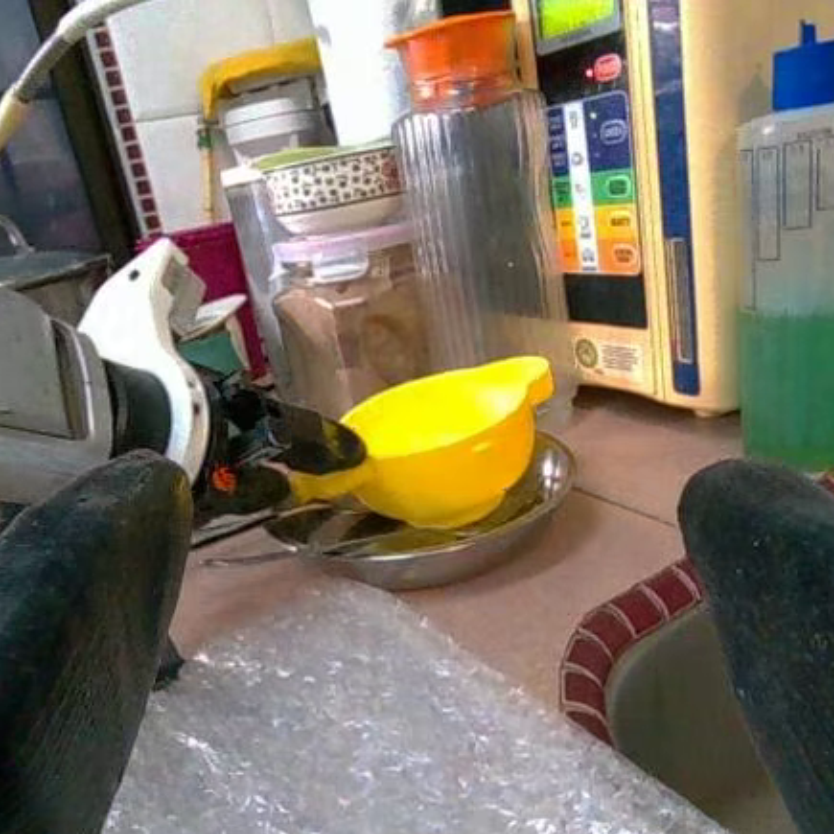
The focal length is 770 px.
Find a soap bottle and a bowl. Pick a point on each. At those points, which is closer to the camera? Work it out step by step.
Soap bottle: at (811, 158), depth ≈ 33.1 cm
Bowl: at (326, 190), depth ≈ 48.5 cm
Compare the depths: 33.1 < 48.5
Closer to the camera: soap bottle
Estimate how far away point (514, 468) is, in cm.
37.3
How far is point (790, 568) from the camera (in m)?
0.074
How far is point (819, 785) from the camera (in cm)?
7.2
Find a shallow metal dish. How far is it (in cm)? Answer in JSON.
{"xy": [390, 555], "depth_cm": 33.7}
